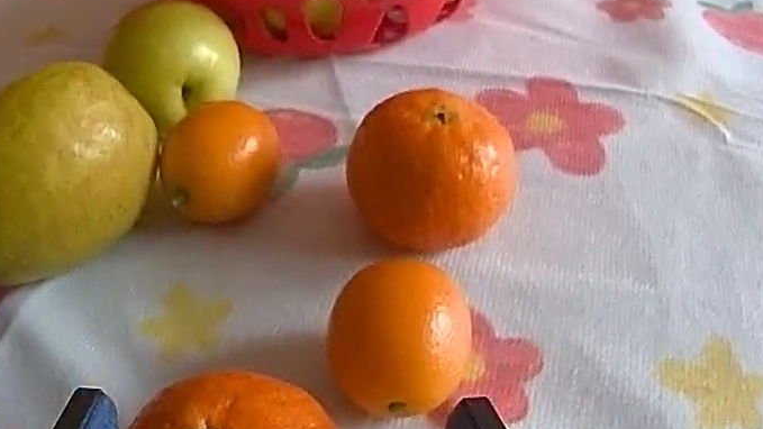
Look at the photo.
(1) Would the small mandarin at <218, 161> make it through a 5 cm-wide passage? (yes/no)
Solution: Yes
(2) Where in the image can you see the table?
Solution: <693, 200>
